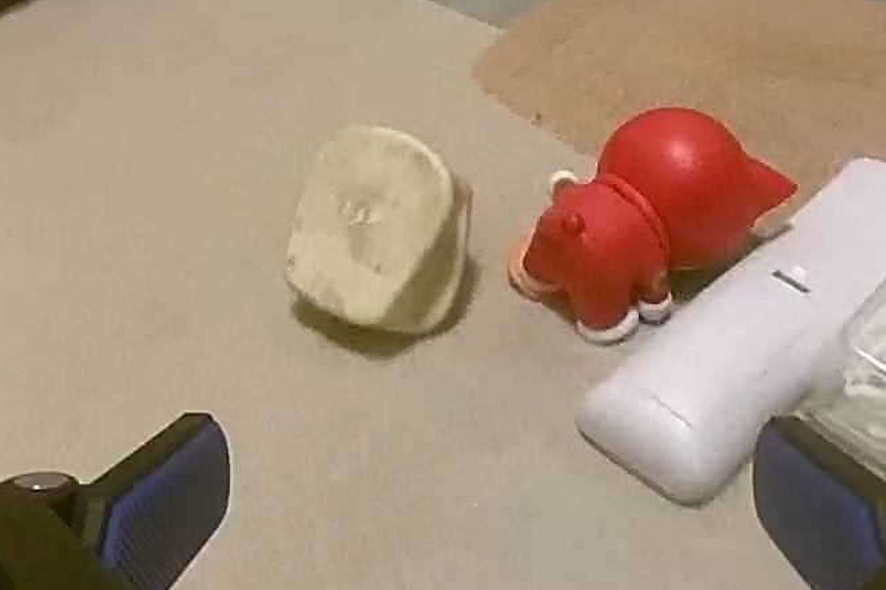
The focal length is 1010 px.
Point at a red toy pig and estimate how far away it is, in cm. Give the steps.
Pixel: (672, 192)
Opposite edges: (566, 299), (726, 127)
Size in the image = sqrt((726 - 566)^2 + (299 - 127)^2) = 235 px
Physical size ≈ 6.3 cm
Depth = focal length * physical size / size in the image = 1010 * 6.3 / 235 = 27.1 cm
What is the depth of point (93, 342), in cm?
25.6
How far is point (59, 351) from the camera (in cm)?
25.2
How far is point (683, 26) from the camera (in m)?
0.387
